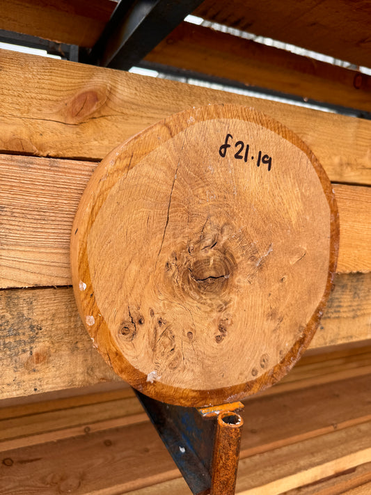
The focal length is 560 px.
Work out how far the oak burr bowl blank is from the camera's viewpoint.
[A] 46.3cm
[B] 157.1cm
[C] 85.3cm
Answer: A
In this image, which is closer: the point at (193, 255) or the point at (67, 200)?
[A] the point at (67, 200)
[B] the point at (193, 255)
Answer: B
From the camera, how far is the point at (156, 354)?
[A] 97.6cm
[B] 21.6cm
[C] 45.9cm
Answer: C
how far away is the point at (256, 324) from the camera in this shot
[A] 22.6cm
[B] 49.4cm
Answer: B
